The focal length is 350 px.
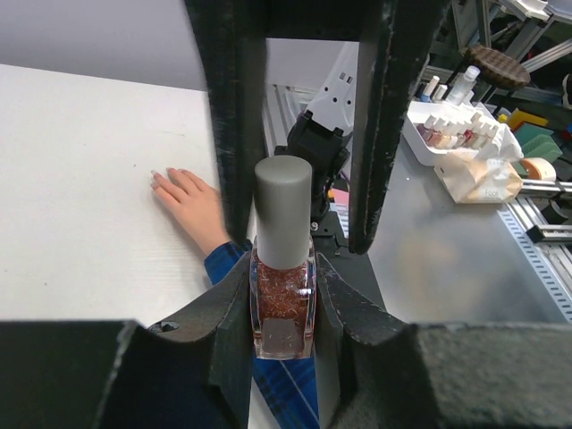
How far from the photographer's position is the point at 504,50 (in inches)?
88.72

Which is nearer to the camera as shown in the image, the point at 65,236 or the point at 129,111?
the point at 65,236

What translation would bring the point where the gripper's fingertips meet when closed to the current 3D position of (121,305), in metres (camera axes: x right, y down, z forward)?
(-0.191, 0.082, 0.255)

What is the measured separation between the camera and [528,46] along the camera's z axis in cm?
204.3

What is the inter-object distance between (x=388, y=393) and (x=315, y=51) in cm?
78.7

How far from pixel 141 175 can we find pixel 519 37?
2.408 metres

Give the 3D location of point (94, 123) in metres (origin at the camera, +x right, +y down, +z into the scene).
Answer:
(-0.316, -0.157, 0.566)

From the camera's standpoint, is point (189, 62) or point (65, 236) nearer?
point (65, 236)

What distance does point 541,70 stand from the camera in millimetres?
2478

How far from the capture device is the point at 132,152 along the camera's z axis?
0.551 metres

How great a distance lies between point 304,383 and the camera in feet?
1.168

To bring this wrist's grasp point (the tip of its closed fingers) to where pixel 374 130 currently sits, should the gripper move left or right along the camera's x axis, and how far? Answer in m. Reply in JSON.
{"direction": "right", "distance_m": 0.023}

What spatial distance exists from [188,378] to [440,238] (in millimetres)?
633

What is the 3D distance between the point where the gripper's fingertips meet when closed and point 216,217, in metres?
0.333

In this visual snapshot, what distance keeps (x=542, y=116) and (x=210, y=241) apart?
271.2 centimetres

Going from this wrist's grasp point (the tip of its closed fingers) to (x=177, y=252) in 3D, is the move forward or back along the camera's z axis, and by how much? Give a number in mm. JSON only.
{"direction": "forward", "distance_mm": 316}

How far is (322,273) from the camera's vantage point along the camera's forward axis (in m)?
0.119

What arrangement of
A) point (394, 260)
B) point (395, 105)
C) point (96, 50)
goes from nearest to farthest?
point (395, 105) → point (394, 260) → point (96, 50)

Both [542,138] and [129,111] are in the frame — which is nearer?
[129,111]

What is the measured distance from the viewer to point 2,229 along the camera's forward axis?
1.379 ft

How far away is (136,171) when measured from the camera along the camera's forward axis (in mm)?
530

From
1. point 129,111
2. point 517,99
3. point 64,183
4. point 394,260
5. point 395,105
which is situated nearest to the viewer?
point 395,105

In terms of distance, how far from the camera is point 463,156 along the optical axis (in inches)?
26.95

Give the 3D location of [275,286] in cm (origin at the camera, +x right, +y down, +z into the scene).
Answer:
(-0.4, 2.1, 10.8)

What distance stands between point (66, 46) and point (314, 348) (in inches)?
29.84

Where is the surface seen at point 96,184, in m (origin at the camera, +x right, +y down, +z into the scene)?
(-0.274, -0.050, 0.496)

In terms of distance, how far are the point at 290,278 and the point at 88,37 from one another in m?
0.732
